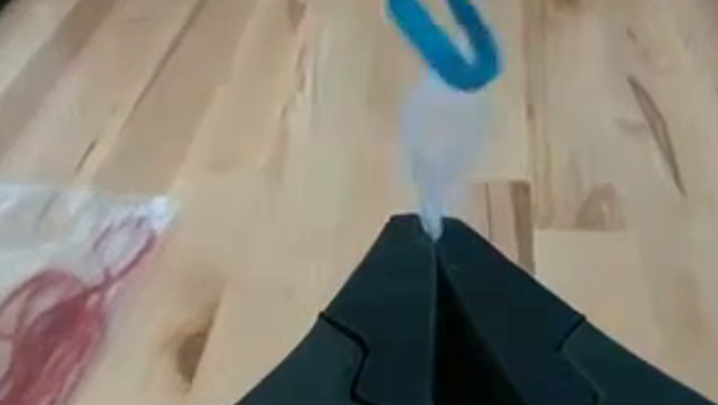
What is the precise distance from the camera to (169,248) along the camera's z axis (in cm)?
36.9

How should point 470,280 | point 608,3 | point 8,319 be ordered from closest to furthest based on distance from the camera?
point 470,280 → point 8,319 → point 608,3

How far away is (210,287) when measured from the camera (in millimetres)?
351

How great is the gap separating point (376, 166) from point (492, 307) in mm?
325

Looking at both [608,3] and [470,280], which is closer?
[470,280]

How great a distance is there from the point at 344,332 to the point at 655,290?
0.289m

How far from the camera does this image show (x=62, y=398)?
1.028 feet

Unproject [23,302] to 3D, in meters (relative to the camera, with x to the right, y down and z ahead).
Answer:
(-0.145, 0.043, 0.350)

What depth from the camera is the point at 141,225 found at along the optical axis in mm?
381

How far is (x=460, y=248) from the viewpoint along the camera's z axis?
9.5 cm

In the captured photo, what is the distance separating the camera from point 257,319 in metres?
0.336

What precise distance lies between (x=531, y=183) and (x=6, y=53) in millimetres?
345

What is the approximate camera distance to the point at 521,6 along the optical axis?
50.8cm

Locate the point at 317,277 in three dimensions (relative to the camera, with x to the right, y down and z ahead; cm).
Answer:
(-1.8, 3.2, 35.1)

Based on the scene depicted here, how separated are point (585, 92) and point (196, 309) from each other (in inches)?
9.41

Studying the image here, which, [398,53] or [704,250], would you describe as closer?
[704,250]

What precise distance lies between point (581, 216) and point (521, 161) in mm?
44

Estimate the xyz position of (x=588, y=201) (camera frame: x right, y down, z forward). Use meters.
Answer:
(0.107, -0.001, 0.374)

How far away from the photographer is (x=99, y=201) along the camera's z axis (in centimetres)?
39.6

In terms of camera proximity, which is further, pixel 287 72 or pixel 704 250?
pixel 287 72

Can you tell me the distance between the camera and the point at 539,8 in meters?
0.504

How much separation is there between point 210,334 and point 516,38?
0.862 ft

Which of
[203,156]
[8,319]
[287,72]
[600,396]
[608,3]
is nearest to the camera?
[600,396]
